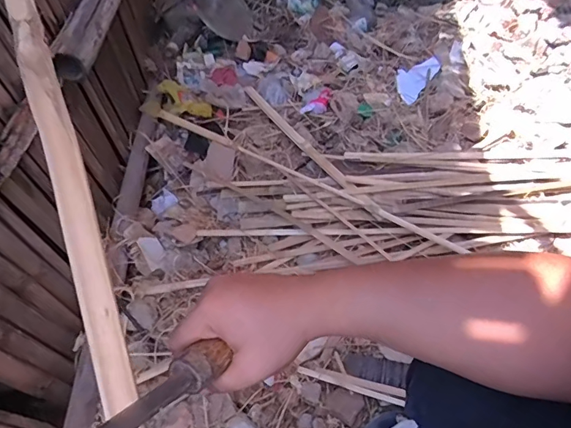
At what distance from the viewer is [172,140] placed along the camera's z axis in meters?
1.100

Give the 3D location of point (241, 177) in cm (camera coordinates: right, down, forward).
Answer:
(-10.0, -8.4, 104.7)

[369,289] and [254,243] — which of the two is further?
[254,243]

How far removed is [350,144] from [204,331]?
0.802 m

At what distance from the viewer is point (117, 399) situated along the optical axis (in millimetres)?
303

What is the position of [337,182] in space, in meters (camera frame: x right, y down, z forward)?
(0.109, -0.065, 0.928)

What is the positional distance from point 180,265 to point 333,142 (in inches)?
18.29

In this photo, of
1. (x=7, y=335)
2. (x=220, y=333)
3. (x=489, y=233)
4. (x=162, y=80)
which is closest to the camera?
(x=220, y=333)

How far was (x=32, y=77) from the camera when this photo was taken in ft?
1.314

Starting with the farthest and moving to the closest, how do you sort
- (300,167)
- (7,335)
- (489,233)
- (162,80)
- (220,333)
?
1. (162,80)
2. (300,167)
3. (489,233)
4. (7,335)
5. (220,333)

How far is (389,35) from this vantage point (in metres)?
1.276

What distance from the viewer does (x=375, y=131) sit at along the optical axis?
3.485 ft

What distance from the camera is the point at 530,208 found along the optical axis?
2.836ft

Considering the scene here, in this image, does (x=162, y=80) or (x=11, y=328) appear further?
(x=162, y=80)

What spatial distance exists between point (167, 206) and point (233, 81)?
396 mm

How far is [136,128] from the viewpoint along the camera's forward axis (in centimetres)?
110.8

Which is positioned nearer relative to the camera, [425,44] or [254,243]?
[254,243]

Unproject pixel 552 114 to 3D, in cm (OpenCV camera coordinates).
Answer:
(62.7, -23.3, 102.1)

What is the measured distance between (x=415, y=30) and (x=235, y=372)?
1227mm

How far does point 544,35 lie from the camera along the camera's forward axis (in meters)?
1.212

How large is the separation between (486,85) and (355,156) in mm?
438

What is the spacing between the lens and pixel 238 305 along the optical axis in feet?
1.118

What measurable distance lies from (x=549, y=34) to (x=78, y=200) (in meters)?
1.311
